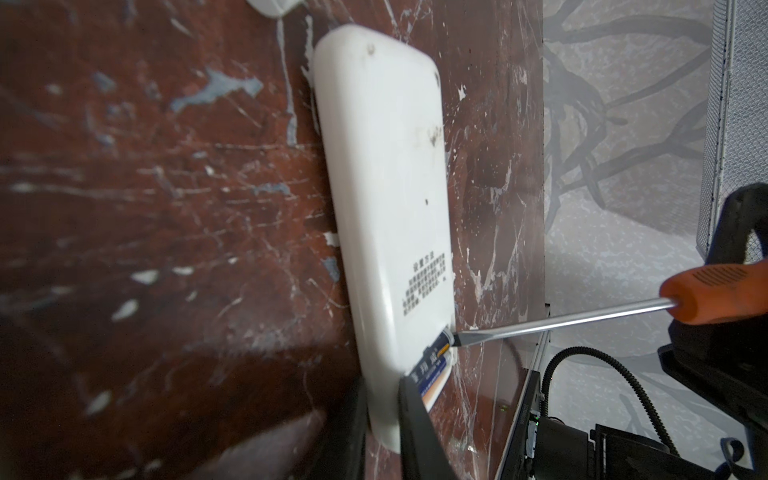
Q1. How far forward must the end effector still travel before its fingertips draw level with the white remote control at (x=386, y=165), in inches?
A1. 0.8 in

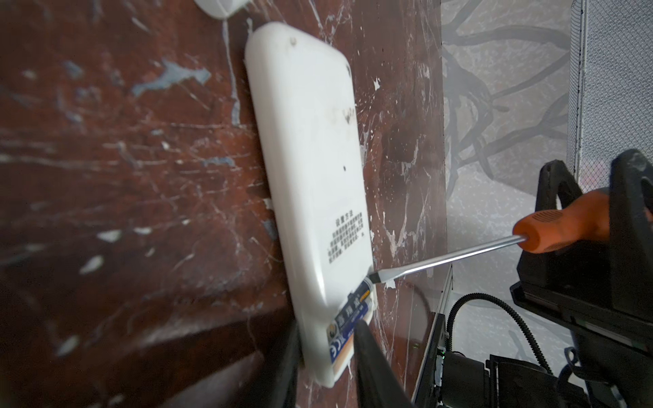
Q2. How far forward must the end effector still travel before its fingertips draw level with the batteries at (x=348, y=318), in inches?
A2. 0.3 in

